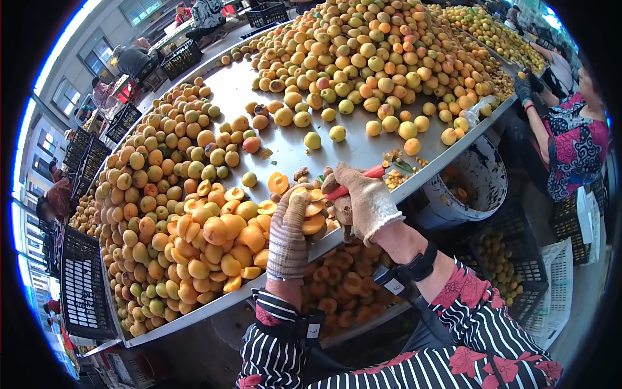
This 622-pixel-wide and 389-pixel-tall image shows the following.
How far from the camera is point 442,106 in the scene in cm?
45.8

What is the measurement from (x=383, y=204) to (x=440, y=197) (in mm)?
350

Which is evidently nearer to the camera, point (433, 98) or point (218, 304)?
point (218, 304)

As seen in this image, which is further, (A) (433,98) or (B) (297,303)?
(A) (433,98)

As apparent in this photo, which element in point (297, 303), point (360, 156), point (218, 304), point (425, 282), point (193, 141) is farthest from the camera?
point (193, 141)

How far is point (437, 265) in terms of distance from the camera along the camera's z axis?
0.236 meters

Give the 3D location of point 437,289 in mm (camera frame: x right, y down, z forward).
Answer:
(179, 131, 235)

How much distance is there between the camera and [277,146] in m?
0.519

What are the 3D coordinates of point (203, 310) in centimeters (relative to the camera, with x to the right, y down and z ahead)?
(-25.0, 24.2, 33.9)

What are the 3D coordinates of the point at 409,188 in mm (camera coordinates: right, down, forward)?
(184, -25, 367)

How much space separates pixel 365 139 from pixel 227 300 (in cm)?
49.4

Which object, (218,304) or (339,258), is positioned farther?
(339,258)

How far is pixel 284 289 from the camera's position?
27.1 centimetres

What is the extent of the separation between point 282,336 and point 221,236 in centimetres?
21.0

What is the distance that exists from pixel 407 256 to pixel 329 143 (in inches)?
14.30

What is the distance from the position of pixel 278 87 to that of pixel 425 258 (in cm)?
61.1

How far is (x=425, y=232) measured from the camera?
29.51 inches

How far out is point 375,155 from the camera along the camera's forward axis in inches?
18.70

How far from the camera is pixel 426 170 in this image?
0.373 metres

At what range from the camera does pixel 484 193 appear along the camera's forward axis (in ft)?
1.852

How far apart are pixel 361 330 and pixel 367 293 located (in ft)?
0.373

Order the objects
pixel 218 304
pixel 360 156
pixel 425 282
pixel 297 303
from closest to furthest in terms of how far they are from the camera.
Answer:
pixel 425 282 → pixel 297 303 → pixel 218 304 → pixel 360 156

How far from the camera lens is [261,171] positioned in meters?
0.512
